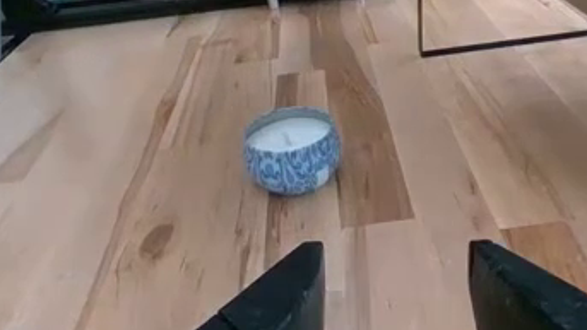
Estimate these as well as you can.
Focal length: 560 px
Who's farther from the camera here, the point at (329, 23) or the point at (433, 324)?
The farther one is the point at (329, 23).
Is the point at (177, 318) at less than 70 centimetres from the camera? Answer yes or no.
Yes
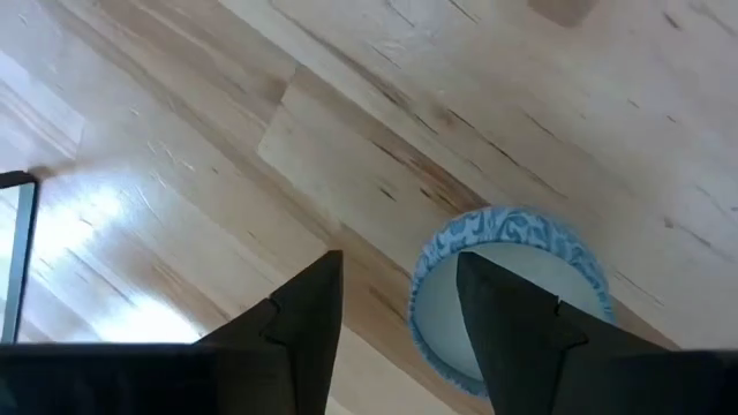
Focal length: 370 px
Who's farther from the camera here, the point at (684, 171) or the point at (559, 362)?
The farther one is the point at (684, 171).
Is the point at (592, 285) at less than 7 centimetres from the camera? Answer yes or no.
No
